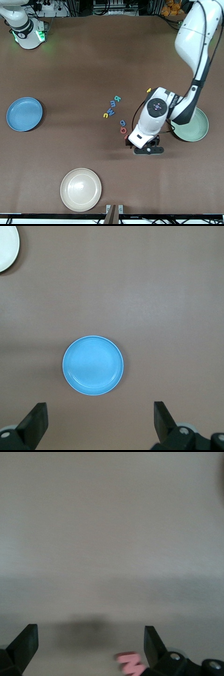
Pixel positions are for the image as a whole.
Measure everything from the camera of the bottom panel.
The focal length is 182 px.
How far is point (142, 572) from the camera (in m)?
0.224
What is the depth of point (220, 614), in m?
0.227
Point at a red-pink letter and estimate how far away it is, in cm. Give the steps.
Pixel: (130, 664)
Endpoints: (121, 668), (140, 658)
Span in pixels = √((140 - 121)² + (668 - 658)²) = 21 px
Actual span ≈ 2.5 cm
Depth = focal length × actual span / span in pixels = 182 × 2.5 / 21 = 21.7 cm
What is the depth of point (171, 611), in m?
0.222
